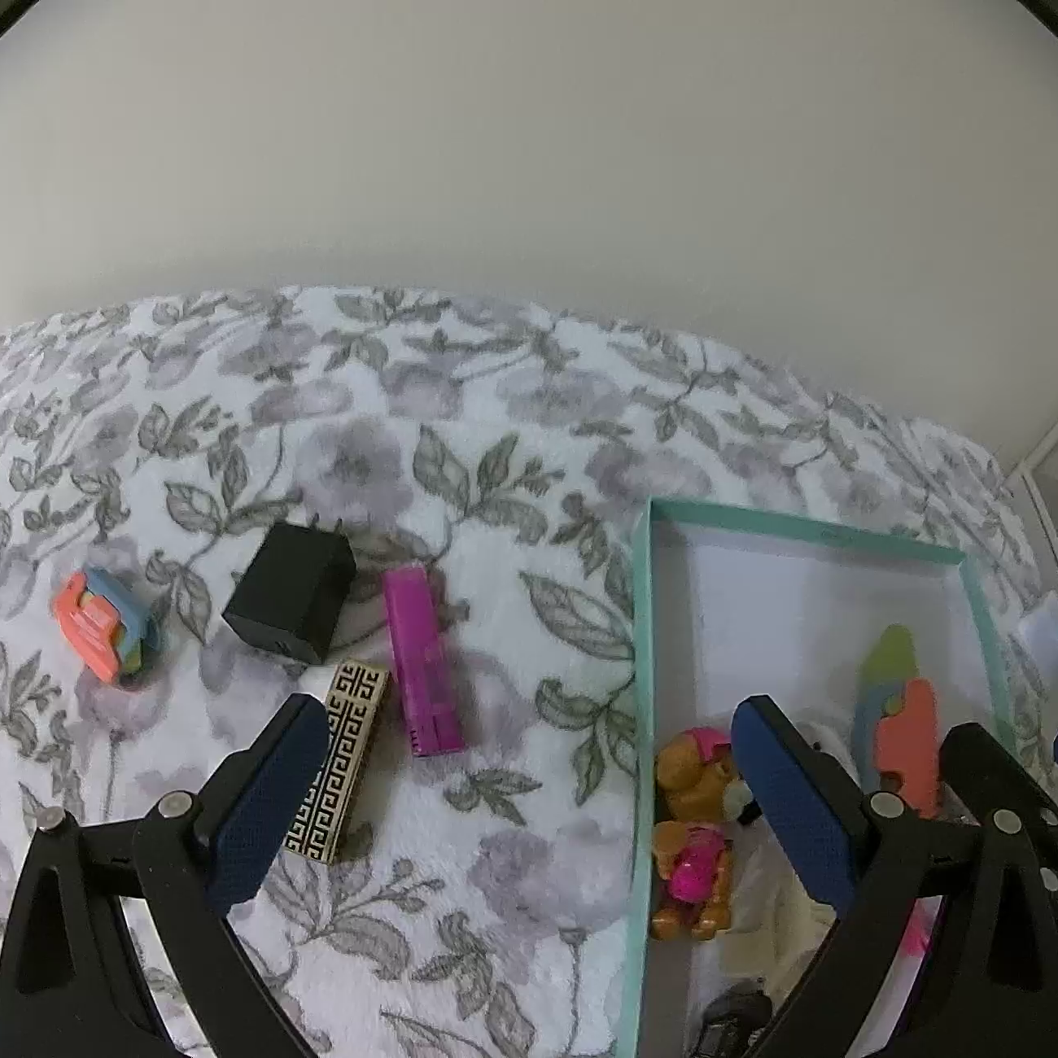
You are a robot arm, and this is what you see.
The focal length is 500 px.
need width of the glossy magenta bar at x=421, y=662
Roughly 2.1 cm
I'd like the distance from the camera to the small orange-and-blue clip-like toy at x=103, y=624.
Roughly 16.6 cm
What distance is there between the matte black cube charger at x=288, y=592 and the brown-and-pink toy pup at x=692, y=823?
Roughly 16.7 cm
How far are the teal-rimmed box at x=641, y=651 and the floral bedspread at x=447, y=406 from each other?
Roughly 17.4 cm
